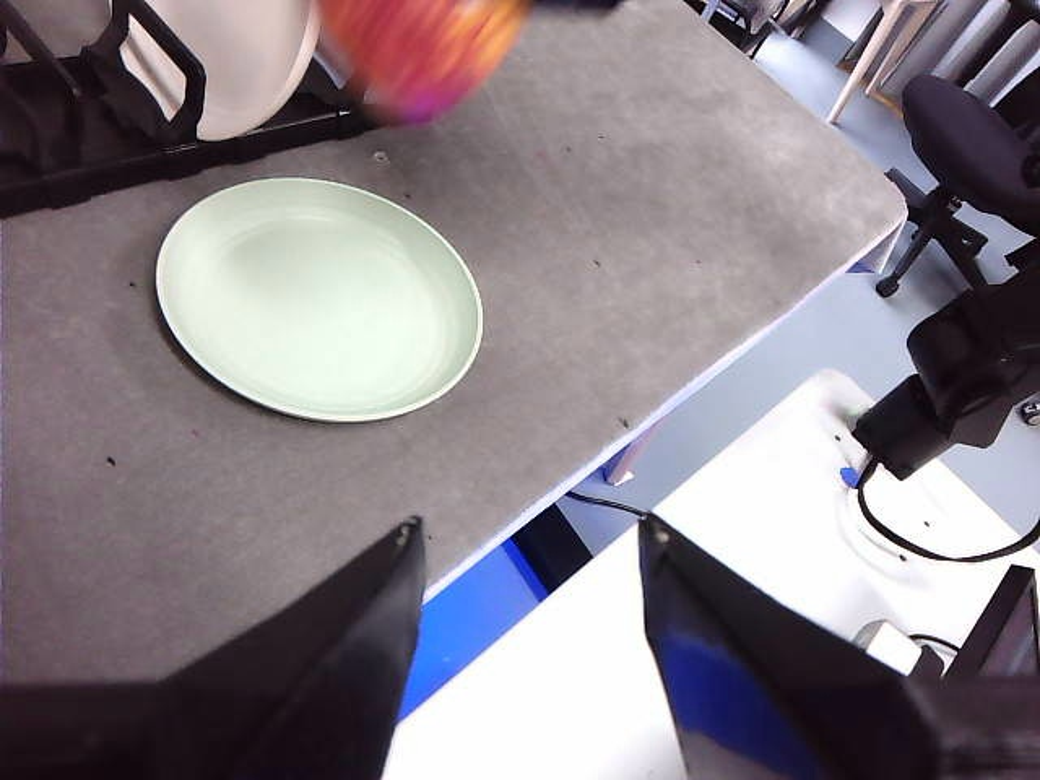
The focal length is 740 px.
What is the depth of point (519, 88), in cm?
73.4
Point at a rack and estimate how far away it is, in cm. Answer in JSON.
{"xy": [85, 130], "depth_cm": 48.3}
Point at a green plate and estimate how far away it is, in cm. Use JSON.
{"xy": [309, 291], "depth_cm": 48.8}
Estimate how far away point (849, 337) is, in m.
2.12
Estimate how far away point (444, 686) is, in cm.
38.4
